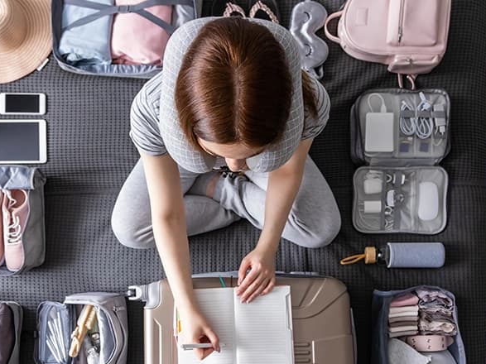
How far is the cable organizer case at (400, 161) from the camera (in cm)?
147.1
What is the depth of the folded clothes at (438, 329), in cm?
139.9
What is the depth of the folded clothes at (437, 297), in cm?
142.1
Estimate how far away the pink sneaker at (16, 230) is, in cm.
144.0
